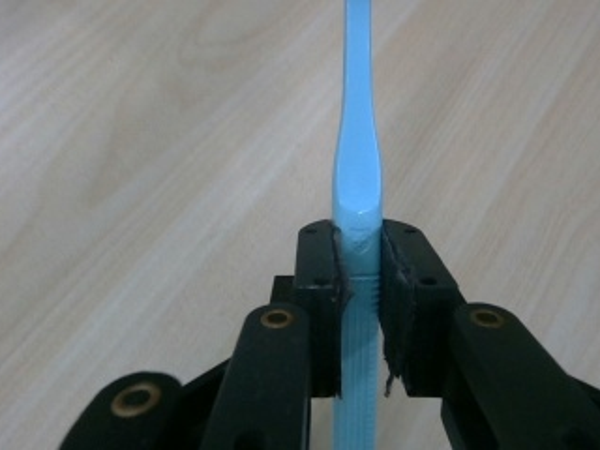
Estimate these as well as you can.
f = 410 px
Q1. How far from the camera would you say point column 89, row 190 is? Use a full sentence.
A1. The photo places point column 89, row 190 at a depth of 6.6 inches.

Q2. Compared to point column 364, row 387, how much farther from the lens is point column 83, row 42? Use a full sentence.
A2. The camera's distance to point column 83, row 42 is greater than its distance to point column 364, row 387 by 3.5 inches.

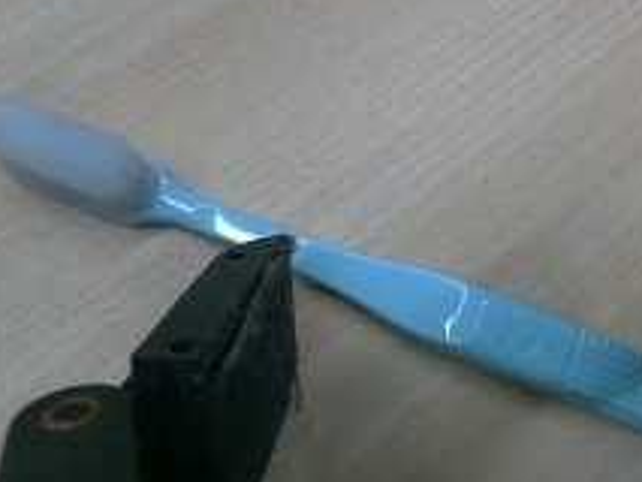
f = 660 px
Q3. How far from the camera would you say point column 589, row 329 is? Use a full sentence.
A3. The photo places point column 589, row 329 at a depth of 4.1 inches.

